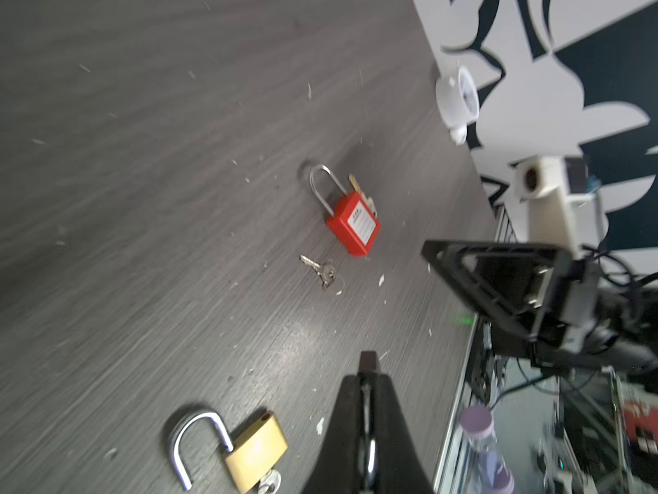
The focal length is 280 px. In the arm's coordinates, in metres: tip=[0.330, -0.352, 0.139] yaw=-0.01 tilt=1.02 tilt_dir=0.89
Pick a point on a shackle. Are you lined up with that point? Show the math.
Shackle: at (202, 412)
Where the gripper would land if lowered vertically: (223, 359)
Error right in the image ~ -0.009 m
Error up in the image ~ -0.026 m
Image right, in the arm's axes = (cos(yaw), sin(yaw)) = (cos(-0.01), sin(-0.01)) = (1.000, -0.010)
Image up, in the arm's axes = (-sin(yaw), cos(yaw)) = (0.010, 1.000)
Move = error right * image right + error up * image up = -0.009 * (1.000, -0.010) + (-0.026) * (0.010, 1.000) = (-0.009, -0.026) m
Goal = tip + move = (0.330, -0.352) + (-0.009, -0.026) = (0.321, -0.378) m
Length of the move = sqrt((-0.009)**2 + (-0.026)**2) = 0.028 m
Lined up (within 0.02 m)? 0.028 >= 0.02, so no
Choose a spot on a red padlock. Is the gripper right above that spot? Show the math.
Red padlock: at (353, 223)
Where the gripper would land if lowered vertically: (223, 359)
Error right in the image ~ 0.092 m
Error up in the image ~ 0.102 m
Image right, in the arm's axes = (cos(yaw), sin(yaw)) = (cos(-0.01), sin(-0.01)) = (1.000, -0.010)
Image up, in the arm's axes = (-sin(yaw), cos(yaw)) = (0.010, 1.000)
Move = error right * image right + error up * image up = 0.092 * (1.000, -0.010) + 0.102 * (0.010, 1.000) = (0.093, 0.101) m
Goal = tip + move = (0.330, -0.352) + (0.093, 0.101) = (0.423, -0.251) m
Length of the move = sqrt(0.093**2 + 0.101**2) = 0.137 m
Lined up (within 0.02 m)? 0.137 >= 0.02, so no
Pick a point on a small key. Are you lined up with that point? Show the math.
Small key: at (325, 271)
Where the gripper would land if lowered vertically: (223, 359)
Error right in the image ~ 0.079 m
Error up in the image ~ 0.061 m
Image right, in the arm's axes = (cos(yaw), sin(yaw)) = (cos(-0.01), sin(-0.01)) = (1.000, -0.010)
Image up, in the arm's axes = (-sin(yaw), cos(yaw)) = (0.010, 1.000)
Move = error right * image right + error up * image up = 0.079 * (1.000, -0.010) + 0.061 * (0.010, 1.000) = (0.080, 0.060) m
Goal = tip + move = (0.330, -0.352) + (0.080, 0.060) = (0.410, -0.292) m
Length of the move = sqrt(0.080**2 + 0.060**2) = 0.100 m
Lined up (within 0.02 m)? 0.100 >= 0.02, so no
